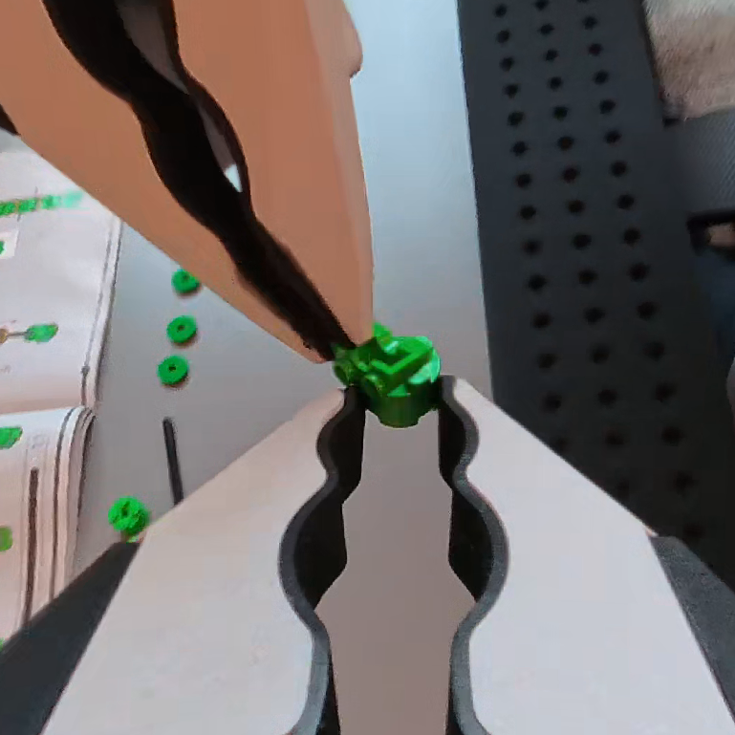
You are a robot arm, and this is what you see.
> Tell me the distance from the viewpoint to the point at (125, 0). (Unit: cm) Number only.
14.8
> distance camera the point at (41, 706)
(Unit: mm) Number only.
72
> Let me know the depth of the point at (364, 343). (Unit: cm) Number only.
13.7
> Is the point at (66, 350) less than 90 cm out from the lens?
yes
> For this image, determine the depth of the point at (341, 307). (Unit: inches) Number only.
5.2
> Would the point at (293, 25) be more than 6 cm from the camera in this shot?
yes
